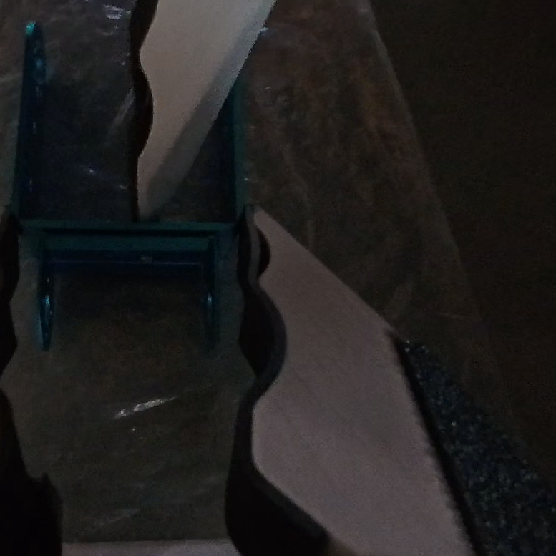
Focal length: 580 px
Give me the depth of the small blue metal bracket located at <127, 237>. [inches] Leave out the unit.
5
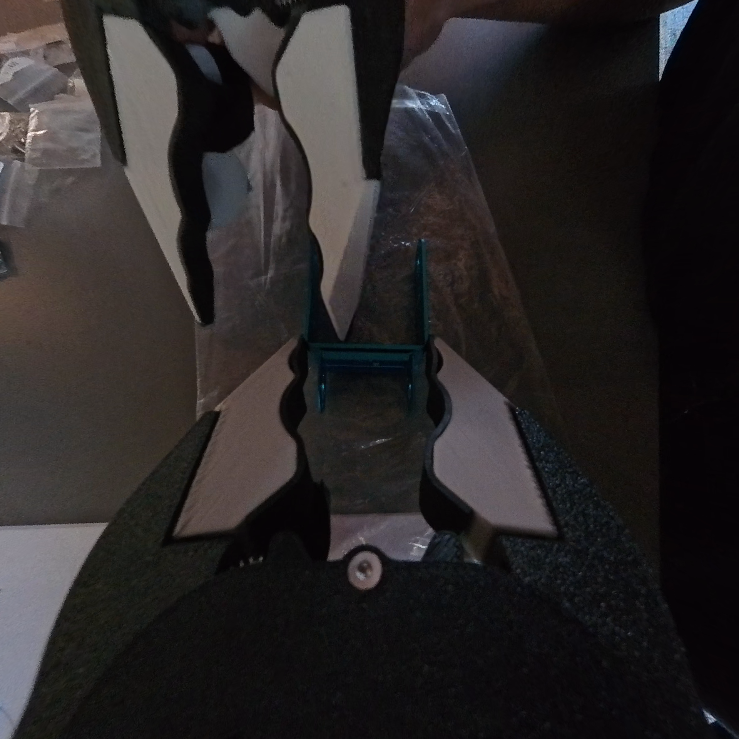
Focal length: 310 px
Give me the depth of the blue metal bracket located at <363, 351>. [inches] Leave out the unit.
5
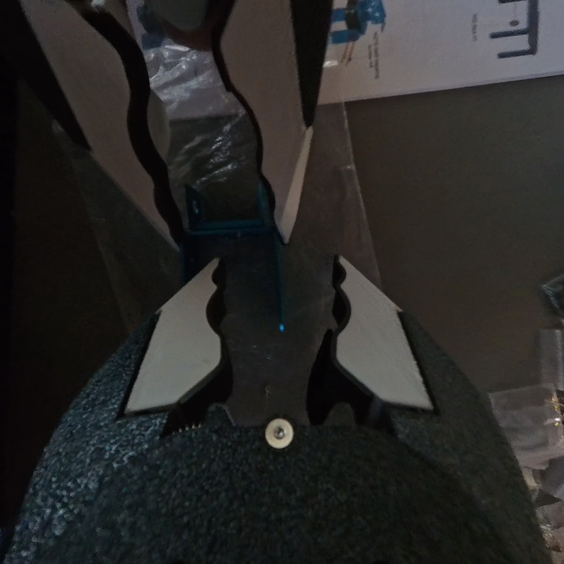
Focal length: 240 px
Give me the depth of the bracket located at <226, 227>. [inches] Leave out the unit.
5
